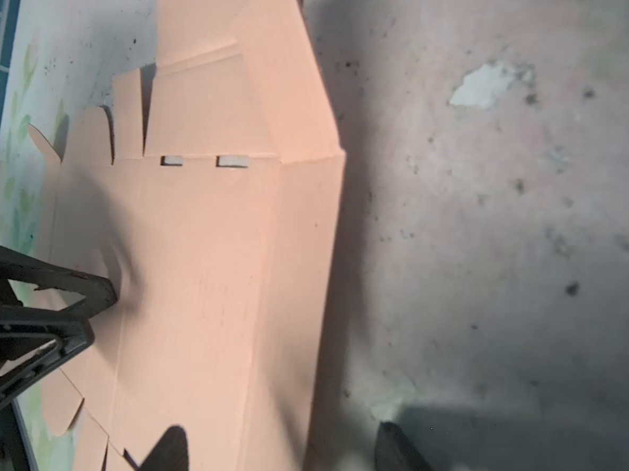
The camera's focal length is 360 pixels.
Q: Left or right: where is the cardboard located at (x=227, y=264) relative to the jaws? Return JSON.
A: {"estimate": "left"}
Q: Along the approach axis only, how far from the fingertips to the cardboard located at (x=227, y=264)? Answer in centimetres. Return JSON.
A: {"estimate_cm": 6}
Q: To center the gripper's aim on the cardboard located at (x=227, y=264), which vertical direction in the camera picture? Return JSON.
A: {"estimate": "up"}
